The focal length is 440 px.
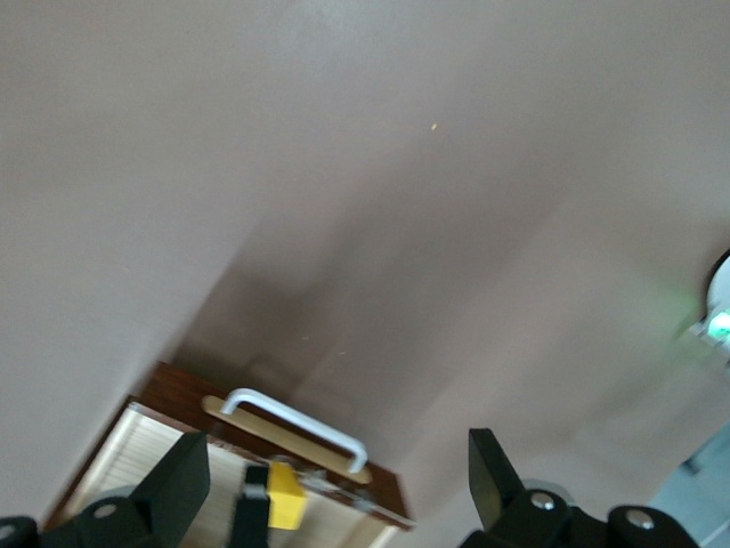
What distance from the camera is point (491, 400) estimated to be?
675 mm

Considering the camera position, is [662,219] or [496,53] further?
[662,219]

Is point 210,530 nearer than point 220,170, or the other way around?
point 220,170

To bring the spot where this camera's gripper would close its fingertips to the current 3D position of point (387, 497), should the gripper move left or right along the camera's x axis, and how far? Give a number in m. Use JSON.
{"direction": "right", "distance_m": 0.033}

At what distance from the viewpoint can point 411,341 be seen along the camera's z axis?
0.620 metres

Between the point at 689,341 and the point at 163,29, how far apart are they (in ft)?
2.692

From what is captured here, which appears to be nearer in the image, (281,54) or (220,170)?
(281,54)

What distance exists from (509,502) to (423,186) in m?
0.461

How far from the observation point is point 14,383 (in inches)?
22.73

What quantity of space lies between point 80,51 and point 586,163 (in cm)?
58.5

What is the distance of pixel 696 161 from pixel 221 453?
69.1cm

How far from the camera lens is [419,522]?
0.759 meters

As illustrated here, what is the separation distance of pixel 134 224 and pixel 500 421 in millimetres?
591

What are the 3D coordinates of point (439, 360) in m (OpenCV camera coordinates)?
(0.104, 0.122, 0.637)

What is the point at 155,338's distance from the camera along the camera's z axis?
577 millimetres

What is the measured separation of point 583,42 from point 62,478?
0.909m

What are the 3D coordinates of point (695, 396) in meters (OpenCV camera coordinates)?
(0.537, 0.198, 0.716)

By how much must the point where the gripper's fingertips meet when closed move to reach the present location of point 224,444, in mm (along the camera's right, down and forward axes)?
(-126, 101, 255)

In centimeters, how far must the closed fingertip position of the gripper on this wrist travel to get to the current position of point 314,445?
35.7

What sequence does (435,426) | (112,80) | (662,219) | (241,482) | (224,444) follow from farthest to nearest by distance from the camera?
1. (435,426)
2. (662,219)
3. (241,482)
4. (112,80)
5. (224,444)

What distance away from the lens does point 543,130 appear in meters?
0.529

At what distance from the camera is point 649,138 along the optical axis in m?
0.546

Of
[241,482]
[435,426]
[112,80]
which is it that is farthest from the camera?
[435,426]

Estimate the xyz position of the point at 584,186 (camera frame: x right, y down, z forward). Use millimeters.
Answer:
(277, -114, 561)

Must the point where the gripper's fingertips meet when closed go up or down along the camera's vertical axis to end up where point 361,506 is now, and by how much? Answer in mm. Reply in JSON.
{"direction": "down", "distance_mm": 185}

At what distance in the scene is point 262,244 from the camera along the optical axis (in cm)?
54.6

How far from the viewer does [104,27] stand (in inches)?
17.47
